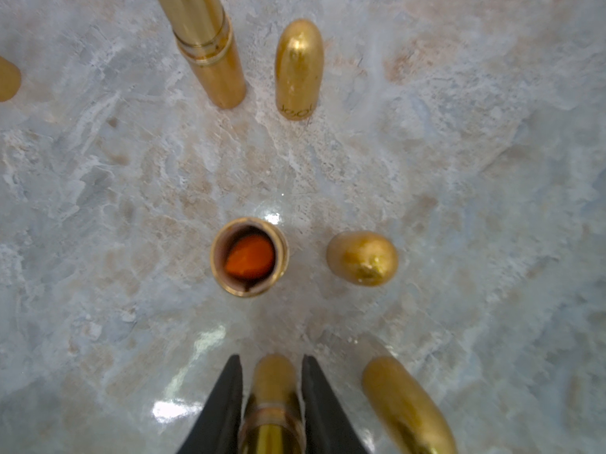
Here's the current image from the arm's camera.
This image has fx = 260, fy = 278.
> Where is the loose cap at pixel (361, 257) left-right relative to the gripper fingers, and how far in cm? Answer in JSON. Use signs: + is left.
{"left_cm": -2.6}
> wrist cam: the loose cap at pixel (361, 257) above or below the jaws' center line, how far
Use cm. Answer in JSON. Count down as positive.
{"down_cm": -4.2}
